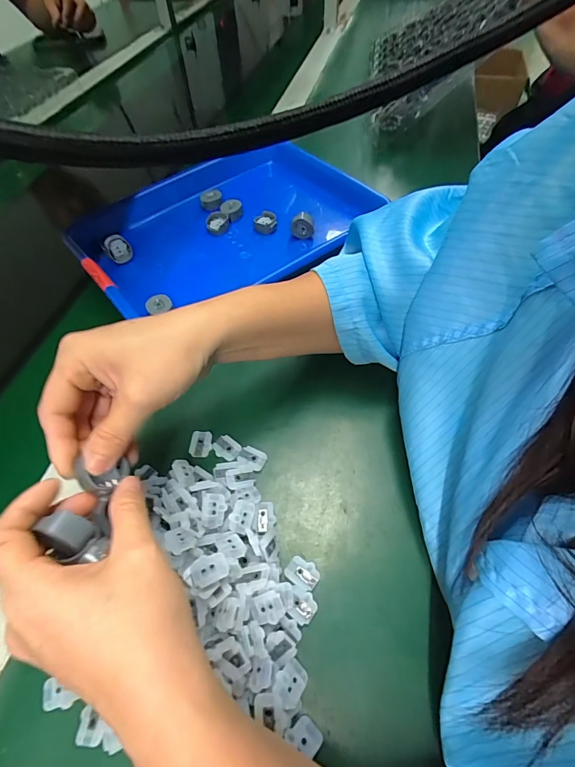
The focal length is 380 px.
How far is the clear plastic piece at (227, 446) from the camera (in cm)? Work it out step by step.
Edge pixels: (215, 441), (236, 457)
Physical size ≈ 2.2 cm
Size in the image = √((236 − 215)² + (457 − 441)²) = 26 px
Distance = focal length × physical size ÷ size in the image = 380 × 2.2 ÷ 26 = 32.2 cm
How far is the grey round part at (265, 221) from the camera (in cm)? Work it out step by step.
Edge pixels: (265, 211), (265, 235)
Physical size ≈ 3.0 cm
Size in the image = 235 − 211 = 24 px
Distance = focal length × physical size ÷ size in the image = 380 × 3.0 ÷ 24 = 47.5 cm
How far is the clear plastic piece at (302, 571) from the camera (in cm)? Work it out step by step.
Edge pixels: (286, 566), (318, 581)
Physical size ≈ 2.3 cm
Size in the image = √((318 − 286)² + (581 − 566)²) = 35 px
Distance = focal length × physical size ÷ size in the image = 380 × 2.3 ÷ 35 = 25.0 cm
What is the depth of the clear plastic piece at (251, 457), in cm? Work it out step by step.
Edge pixels: (240, 451), (264, 464)
Physical size ≈ 2.2 cm
Size in the image = √((264 − 240)² + (464 − 451)²) = 27 px
Distance = focal length × physical size ÷ size in the image = 380 × 2.2 ÷ 27 = 31.0 cm
